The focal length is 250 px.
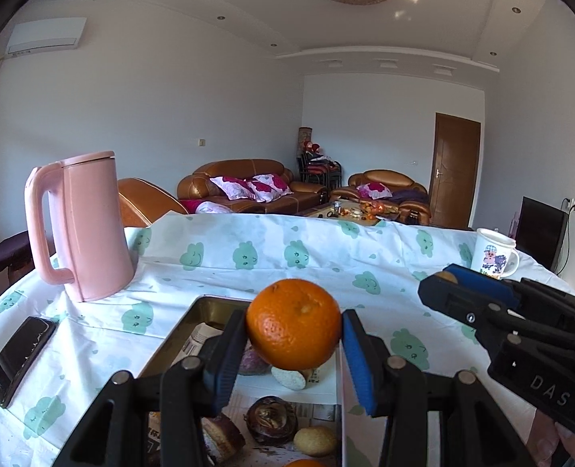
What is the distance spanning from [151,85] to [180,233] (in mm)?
2542

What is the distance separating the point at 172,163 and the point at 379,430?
2.880 meters

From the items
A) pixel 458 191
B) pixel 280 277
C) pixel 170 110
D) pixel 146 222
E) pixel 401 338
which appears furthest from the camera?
pixel 458 191

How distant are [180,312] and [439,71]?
4.694 metres

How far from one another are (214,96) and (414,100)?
11.092 ft

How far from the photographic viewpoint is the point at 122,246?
33.5 centimetres

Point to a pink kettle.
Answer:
(80,228)

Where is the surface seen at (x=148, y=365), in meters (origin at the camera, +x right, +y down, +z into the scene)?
(-0.108, 0.098, 0.146)

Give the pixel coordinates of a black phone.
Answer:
(17, 360)

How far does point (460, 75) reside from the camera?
8.845 feet

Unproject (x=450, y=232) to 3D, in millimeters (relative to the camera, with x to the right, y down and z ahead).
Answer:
(395, -9, 501)

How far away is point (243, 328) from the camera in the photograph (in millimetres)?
103

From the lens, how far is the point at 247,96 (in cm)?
326.2

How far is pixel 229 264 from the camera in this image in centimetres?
41.8

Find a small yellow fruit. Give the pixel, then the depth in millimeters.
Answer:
[315, 440], 118 millimeters

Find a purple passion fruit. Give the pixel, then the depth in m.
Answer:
(252, 361), 0.181 m

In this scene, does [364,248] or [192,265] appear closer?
[192,265]

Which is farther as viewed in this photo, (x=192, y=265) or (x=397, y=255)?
(x=397, y=255)

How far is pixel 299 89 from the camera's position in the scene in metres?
4.384

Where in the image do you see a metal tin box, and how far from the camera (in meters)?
(204,305), 0.247 meters

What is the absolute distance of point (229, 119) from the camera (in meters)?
3.087

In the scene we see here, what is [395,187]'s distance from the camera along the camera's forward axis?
145.87 inches
